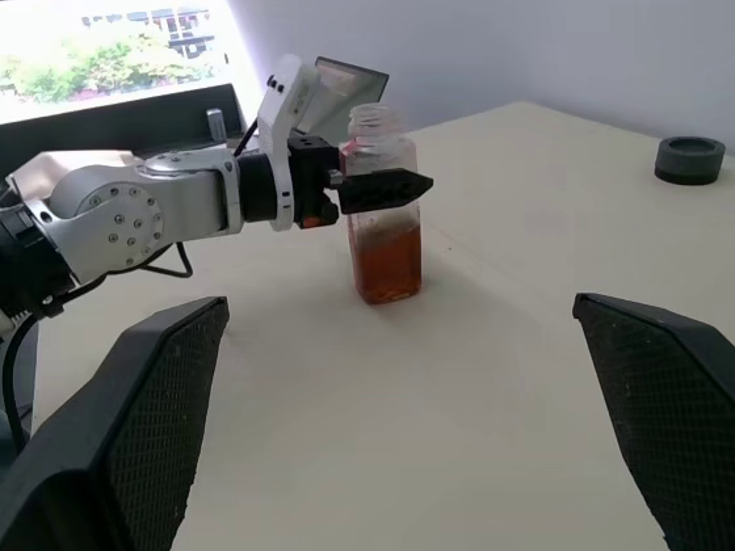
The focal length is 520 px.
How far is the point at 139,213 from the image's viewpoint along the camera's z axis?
11.96 inches

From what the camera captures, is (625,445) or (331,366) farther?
(331,366)

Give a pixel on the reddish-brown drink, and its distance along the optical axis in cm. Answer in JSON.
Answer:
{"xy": [386, 263], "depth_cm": 41.1}

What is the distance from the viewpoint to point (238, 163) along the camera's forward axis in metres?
0.34

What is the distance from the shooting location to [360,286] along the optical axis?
0.43 metres

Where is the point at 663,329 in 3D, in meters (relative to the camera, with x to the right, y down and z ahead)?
(0.043, 0.008, 0.077)

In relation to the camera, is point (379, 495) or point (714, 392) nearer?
point (714, 392)

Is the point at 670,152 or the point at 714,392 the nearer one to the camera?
the point at 714,392

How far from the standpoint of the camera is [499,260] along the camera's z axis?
18.84 inches

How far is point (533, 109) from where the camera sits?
2.795 ft

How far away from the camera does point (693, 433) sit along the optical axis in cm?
7.1

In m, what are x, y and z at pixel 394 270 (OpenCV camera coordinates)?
(0.021, -0.004, 0.418)

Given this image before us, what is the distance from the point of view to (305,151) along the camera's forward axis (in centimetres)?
35.0

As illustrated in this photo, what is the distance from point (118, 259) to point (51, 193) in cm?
5.2

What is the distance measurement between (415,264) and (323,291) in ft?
0.29

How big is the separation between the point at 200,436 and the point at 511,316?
1.160 ft

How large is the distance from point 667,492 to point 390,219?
0.32 meters

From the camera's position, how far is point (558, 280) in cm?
44.4
